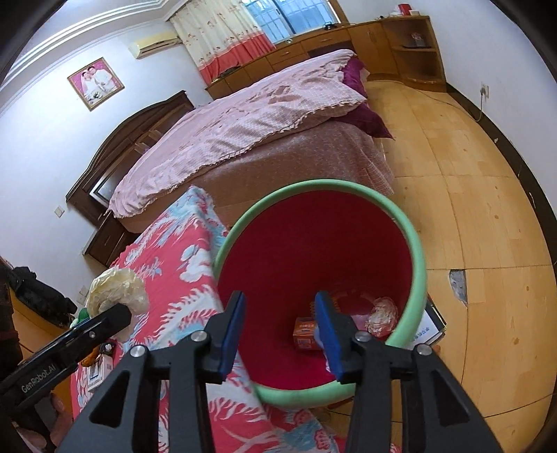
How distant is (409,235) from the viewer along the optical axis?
0.158 m

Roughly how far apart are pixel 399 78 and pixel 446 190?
6.267 feet

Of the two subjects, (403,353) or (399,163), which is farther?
(399,163)

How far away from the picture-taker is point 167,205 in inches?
40.25

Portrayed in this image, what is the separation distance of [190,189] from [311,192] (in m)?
0.278

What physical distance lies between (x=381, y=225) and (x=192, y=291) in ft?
0.715

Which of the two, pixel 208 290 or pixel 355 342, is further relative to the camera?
pixel 208 290

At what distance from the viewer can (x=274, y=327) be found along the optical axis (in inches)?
13.31

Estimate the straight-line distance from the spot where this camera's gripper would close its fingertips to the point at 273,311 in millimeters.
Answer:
233

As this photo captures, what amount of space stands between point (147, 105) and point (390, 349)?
302.5cm

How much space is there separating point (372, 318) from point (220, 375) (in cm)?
31.7

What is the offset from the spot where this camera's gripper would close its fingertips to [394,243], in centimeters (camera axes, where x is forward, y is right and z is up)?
(7.7, 12.2, 3.5)

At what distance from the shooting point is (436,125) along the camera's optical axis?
969 millimetres

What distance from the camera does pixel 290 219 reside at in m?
0.291

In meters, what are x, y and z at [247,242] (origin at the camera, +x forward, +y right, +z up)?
(0.294, -0.044, 0.000)

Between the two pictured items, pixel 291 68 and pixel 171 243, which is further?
pixel 291 68

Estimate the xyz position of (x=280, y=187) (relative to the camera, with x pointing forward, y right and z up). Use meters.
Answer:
(0.687, 0.005, 0.179)

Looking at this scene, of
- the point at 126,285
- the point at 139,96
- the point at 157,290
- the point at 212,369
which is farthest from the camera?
the point at 139,96

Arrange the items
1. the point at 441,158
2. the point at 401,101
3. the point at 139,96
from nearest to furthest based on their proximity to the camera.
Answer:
the point at 441,158 → the point at 401,101 → the point at 139,96

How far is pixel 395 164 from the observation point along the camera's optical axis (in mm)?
931

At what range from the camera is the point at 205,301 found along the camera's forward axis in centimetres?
19.3

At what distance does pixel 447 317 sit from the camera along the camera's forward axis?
0.469 metres

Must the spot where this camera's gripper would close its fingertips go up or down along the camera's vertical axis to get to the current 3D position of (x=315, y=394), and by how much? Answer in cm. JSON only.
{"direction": "down", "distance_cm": 6.7}

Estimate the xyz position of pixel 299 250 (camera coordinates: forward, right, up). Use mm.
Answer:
(326, 30, -13)

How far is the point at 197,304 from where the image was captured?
19.7cm

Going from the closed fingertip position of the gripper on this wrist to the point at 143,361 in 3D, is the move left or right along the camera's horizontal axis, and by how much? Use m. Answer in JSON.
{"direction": "left", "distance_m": 0.051}

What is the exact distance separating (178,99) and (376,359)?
10.576 ft
